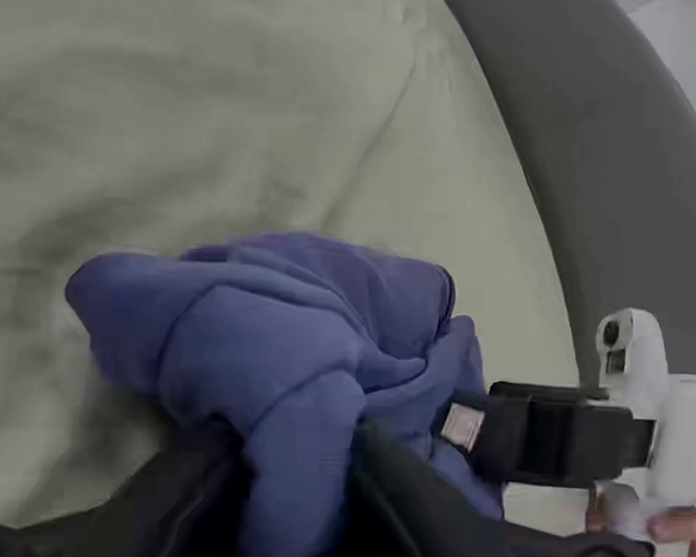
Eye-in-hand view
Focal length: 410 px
Tell me if pixel (x=627, y=268) is farther away than pixel (x=404, y=62). yes
Compute the depth of pixel (x=607, y=22) in camera coordinates. Give it in millimeters. Looks like 879 mm.
How distant is pixel (x=450, y=433) from pixel (x=565, y=264) (millimeters)? ~852 mm
